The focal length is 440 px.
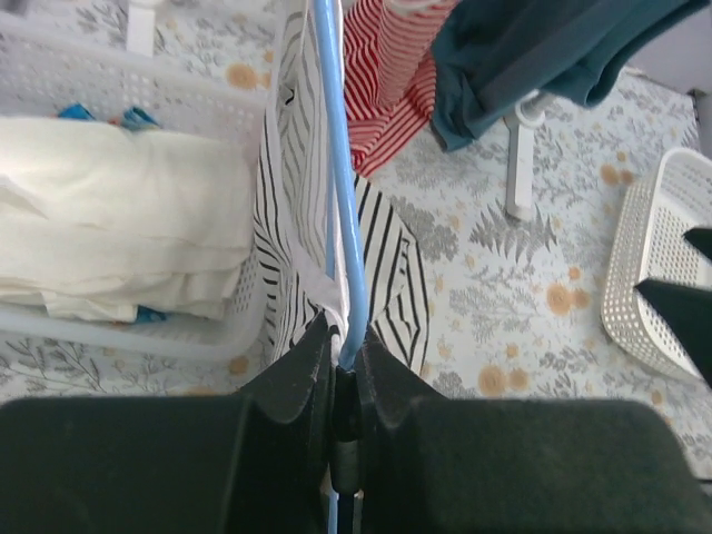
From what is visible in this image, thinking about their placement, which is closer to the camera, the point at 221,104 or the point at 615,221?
the point at 221,104

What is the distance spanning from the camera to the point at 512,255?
624 millimetres

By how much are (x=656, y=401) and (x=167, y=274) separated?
70.1 cm

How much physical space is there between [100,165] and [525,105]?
58.6cm

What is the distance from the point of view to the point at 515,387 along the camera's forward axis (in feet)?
1.879

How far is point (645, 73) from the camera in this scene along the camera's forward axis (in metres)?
0.857

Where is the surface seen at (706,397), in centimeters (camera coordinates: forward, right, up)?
(67.7, 56.5, -19.9)

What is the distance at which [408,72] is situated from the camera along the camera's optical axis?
0.467 meters

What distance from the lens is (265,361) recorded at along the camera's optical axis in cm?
47.9

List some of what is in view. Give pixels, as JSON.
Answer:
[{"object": "hanger", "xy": [343, 223]}]

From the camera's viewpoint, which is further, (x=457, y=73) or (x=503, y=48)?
(x=457, y=73)

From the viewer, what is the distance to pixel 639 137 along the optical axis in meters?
0.785

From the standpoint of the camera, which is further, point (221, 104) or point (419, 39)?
point (221, 104)

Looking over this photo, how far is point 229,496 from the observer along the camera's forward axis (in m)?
0.036

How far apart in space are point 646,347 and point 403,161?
0.414 meters

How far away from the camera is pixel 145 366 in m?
0.442

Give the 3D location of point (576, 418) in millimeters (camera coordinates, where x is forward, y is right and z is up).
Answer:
(33, 17, -11)

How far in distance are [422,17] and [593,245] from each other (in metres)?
0.484
